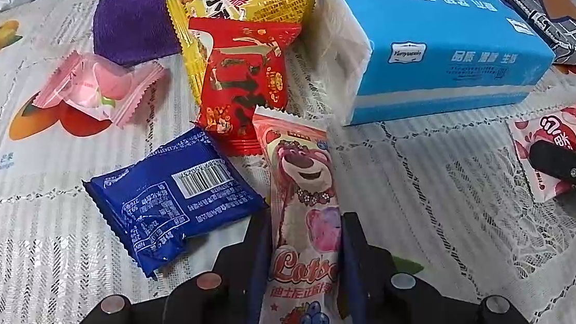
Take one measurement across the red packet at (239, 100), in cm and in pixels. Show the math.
Physical size ≈ 6.4 cm
Edge pixels: (236, 154), (245, 21)
Apparent size = √((245 − 236)² + (154 − 21)²) = 133 px
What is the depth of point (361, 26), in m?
0.132
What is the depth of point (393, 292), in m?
0.072
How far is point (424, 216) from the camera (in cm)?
13.8
